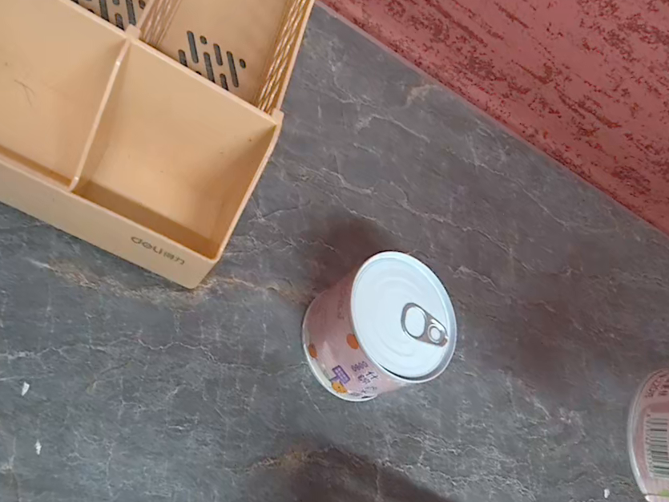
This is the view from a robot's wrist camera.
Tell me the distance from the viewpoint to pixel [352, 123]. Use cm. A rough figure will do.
45 centimeters.

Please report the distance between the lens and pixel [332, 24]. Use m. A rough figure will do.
0.48 meters.

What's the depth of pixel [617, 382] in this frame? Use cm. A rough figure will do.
50 centimeters.

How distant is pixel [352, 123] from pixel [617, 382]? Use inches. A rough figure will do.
12 inches.

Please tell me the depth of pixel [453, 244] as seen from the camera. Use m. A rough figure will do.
0.46 meters.

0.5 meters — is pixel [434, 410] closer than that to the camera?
Yes.

